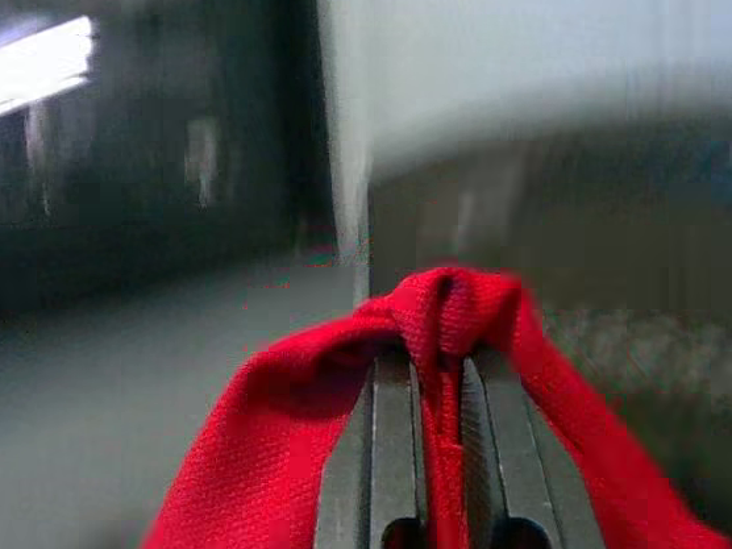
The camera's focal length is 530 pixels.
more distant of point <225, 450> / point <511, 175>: point <511, 175>
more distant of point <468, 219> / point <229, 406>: point <468, 219>
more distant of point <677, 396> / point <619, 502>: point <677, 396>
